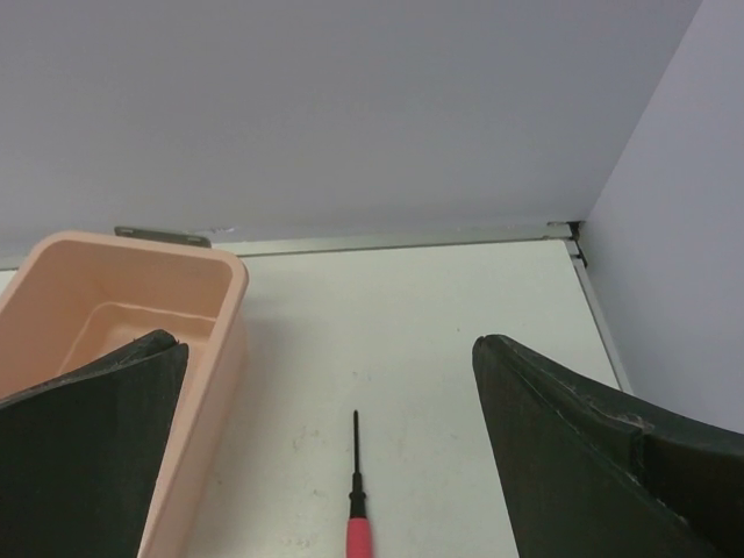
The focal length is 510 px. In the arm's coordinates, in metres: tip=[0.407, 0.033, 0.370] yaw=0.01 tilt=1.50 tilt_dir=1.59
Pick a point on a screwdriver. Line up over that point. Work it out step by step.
Screwdriver: at (359, 529)
Where the gripper would land: (354, 539)
Gap right in the image ≈ 0.005 m
Gap up in the image ≈ 0.008 m
Image right, in the arm's axes = (cos(yaw), sin(yaw)) = (cos(0.01), sin(0.01)) = (1.000, 0.010)
Image up, in the arm's axes = (-sin(yaw), cos(yaw)) = (-0.010, 1.000)
Move = gap right · image right + gap up · image up = 0.005 · (1.000, 0.010) + 0.008 · (-0.010, 1.000) = (0.005, 0.008) m
Goal = tip + move = (0.407, 0.033) + (0.005, 0.008) = (0.412, 0.041) m
Length of the move = √(0.005² + 0.008²) = 0.009 m
Lined up already (within 0.02 m)? 0.009 < 0.02, so yes
